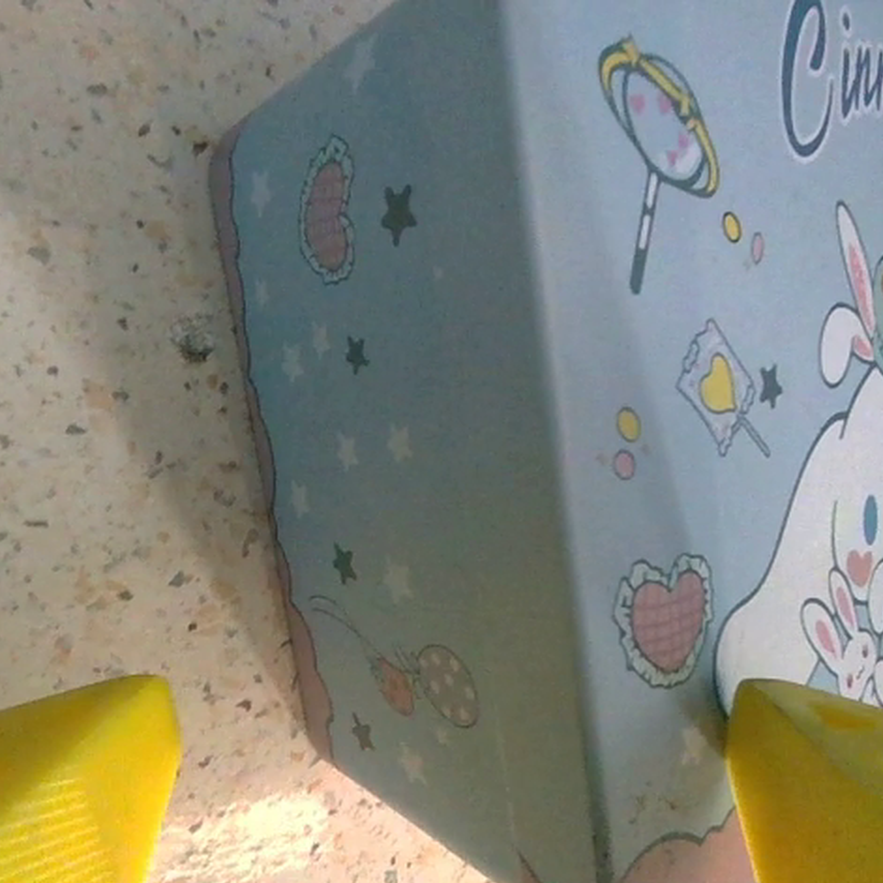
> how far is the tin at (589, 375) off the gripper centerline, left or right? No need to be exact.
14 mm right
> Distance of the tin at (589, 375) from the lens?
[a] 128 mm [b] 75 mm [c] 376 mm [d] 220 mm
b
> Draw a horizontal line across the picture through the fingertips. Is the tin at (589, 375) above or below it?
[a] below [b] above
b
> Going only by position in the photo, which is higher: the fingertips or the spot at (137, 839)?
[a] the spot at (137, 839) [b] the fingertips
b
